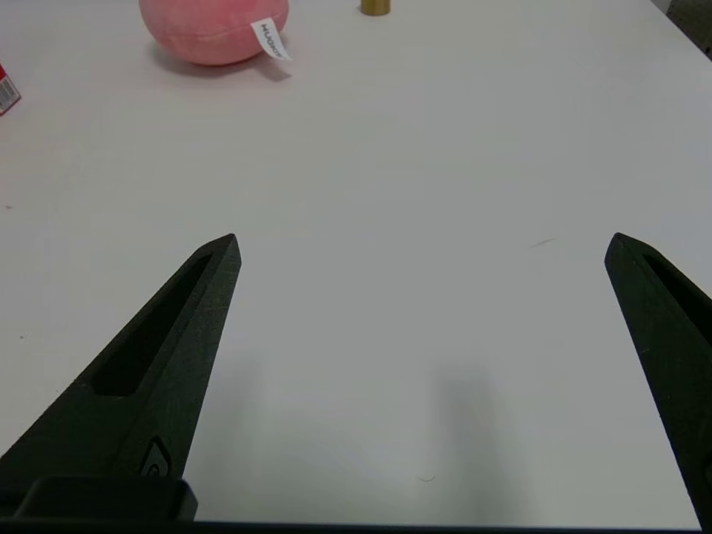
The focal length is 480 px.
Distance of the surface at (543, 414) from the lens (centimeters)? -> 20.1
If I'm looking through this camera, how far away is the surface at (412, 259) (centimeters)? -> 26.8
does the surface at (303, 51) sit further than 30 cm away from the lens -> Yes
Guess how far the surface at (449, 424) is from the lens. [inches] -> 7.9
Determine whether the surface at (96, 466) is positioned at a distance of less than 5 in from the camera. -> Yes
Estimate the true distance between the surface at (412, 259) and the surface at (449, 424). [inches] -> 3.8
